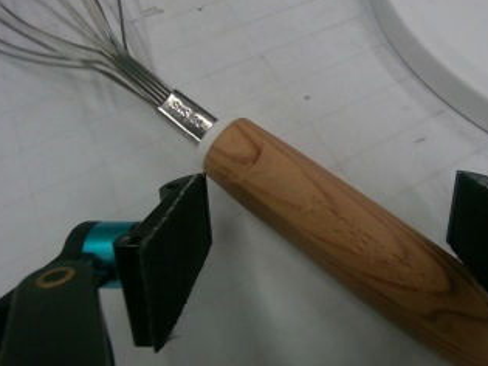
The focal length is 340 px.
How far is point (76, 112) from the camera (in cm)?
12.4
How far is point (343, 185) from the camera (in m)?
0.09
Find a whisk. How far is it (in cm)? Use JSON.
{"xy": [380, 256], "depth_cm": 8.3}
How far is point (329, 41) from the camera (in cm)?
14.2
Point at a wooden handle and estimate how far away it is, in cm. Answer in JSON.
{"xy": [405, 276], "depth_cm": 8.2}
